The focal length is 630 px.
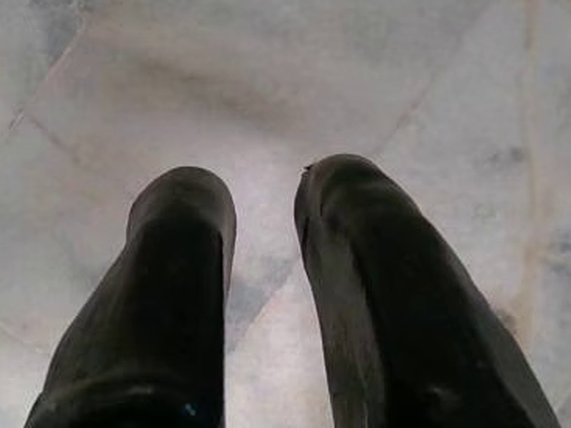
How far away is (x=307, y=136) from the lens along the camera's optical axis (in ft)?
2.24

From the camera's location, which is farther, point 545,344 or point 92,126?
point 545,344

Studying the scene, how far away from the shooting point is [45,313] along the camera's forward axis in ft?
2.10

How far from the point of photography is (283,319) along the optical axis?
67.6cm

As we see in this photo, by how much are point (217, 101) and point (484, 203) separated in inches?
12.35

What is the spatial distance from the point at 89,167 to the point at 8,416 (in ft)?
0.91

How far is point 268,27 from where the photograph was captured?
0.68 m

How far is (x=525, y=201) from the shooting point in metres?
0.71

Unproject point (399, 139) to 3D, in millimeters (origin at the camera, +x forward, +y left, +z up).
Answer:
(695, -122, 80)

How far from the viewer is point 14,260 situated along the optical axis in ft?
2.10

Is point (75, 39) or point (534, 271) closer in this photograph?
point (75, 39)

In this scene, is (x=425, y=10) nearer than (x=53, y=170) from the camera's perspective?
No

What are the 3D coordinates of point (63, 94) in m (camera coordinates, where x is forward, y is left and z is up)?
(0.652, 0.235, 0.126)

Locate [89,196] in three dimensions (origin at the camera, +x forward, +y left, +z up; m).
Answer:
(0.652, 0.208, 0.018)

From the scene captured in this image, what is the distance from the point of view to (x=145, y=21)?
666 millimetres

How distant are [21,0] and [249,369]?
0.46m

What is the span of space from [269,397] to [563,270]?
35.8 cm

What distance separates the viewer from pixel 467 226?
0.70 meters

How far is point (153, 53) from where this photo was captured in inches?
26.20

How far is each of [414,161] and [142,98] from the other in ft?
0.99

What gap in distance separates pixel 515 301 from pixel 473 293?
25.78 inches
